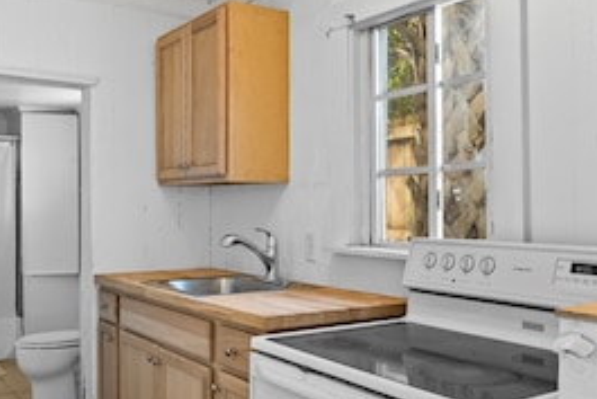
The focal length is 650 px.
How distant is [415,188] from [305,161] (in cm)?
57

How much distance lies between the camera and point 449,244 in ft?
6.46

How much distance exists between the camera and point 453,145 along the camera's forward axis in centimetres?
225

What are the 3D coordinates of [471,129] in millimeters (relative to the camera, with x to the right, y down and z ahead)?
(571, -229, 2190)

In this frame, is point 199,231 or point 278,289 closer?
point 278,289

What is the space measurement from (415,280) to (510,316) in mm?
344

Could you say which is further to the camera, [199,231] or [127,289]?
[199,231]

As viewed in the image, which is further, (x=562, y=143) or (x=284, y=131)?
(x=284, y=131)

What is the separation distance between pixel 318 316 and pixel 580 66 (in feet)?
3.37

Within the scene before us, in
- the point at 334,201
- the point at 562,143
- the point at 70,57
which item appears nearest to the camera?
the point at 562,143

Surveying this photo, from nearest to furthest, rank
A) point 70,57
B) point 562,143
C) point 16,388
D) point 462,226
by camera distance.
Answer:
point 562,143 < point 462,226 < point 70,57 < point 16,388

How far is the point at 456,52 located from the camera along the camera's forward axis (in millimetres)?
2254

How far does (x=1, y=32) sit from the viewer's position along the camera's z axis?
2909 millimetres

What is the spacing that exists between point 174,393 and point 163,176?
4.02 ft

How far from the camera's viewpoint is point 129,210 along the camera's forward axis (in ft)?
10.7

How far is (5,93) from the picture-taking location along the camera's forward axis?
15.8ft

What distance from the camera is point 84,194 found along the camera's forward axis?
3.24 meters

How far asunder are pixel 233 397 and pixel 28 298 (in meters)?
3.63

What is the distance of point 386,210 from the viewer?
8.30ft

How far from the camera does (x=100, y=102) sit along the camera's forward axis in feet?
10.5

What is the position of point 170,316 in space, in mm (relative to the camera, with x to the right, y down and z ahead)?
(-488, 444, 2433)

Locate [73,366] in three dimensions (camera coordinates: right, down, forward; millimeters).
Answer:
(-1361, 1007, 3855)

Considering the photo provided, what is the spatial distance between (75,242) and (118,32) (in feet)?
8.14
